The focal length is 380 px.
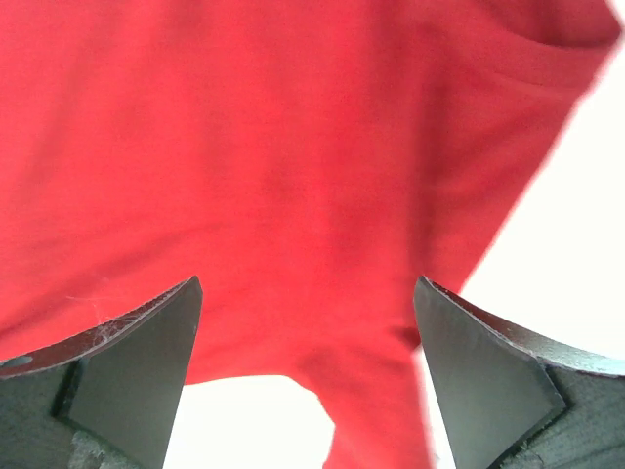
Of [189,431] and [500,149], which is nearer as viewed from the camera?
[500,149]

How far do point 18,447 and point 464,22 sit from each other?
24.4 cm

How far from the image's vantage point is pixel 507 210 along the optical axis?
0.729 ft

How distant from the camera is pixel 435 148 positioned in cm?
22.0

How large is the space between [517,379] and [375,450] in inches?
9.21

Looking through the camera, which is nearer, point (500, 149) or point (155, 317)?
point (155, 317)

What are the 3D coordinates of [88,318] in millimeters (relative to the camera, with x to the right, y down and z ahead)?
(-174, 65, 297)

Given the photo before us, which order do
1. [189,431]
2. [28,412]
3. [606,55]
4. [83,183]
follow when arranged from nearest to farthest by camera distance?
[28,412], [606,55], [83,183], [189,431]

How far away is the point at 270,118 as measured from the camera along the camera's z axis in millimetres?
236

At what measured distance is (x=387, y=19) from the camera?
0.687ft

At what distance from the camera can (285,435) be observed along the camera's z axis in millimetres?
285

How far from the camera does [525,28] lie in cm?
19.9

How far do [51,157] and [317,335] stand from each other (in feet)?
0.754

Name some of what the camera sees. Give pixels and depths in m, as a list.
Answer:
- red cloth (293, 147): 0.238 m

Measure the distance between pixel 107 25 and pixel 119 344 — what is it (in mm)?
241

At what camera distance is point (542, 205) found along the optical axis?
21.8 cm

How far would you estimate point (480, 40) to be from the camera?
204 millimetres

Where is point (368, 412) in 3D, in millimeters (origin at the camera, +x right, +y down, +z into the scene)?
(41, 125, 268)
